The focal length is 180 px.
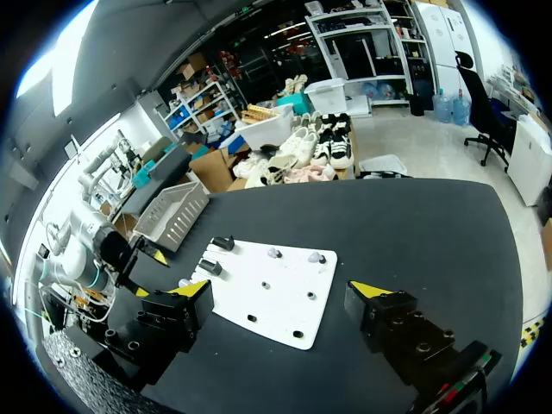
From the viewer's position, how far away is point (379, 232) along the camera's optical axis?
0.889 feet

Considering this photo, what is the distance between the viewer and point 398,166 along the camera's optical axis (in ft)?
4.23

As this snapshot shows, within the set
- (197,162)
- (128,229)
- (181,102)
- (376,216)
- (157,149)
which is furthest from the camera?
(181,102)

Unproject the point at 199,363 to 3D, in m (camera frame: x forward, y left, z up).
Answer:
(0.227, 0.146, -0.268)

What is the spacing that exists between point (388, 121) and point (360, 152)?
92.7cm

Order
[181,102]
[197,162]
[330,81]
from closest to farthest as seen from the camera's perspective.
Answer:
[330,81] < [197,162] < [181,102]

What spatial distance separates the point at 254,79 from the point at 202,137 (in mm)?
1660

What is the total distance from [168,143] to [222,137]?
3.778 ft

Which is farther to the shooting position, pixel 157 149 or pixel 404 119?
pixel 157 149

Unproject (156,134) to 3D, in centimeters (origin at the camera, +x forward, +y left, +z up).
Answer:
(371.2, 332.6, 222.8)

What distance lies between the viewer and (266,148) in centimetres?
100.1

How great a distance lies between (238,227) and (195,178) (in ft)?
4.38

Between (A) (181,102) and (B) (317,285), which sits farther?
(A) (181,102)

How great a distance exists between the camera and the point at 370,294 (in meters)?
0.07

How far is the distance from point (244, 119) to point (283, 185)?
109.3 centimetres

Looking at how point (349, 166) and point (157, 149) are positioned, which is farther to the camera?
point (157, 149)

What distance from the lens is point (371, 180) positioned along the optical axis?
1.154ft

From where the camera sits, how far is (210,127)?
331.1 cm

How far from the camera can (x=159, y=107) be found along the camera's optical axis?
3534mm

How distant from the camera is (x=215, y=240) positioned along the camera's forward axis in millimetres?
380

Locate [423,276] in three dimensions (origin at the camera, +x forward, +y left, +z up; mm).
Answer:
(191, -205, -86)

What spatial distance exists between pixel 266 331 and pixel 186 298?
0.21 m

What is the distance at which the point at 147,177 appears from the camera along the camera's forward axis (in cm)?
169.6
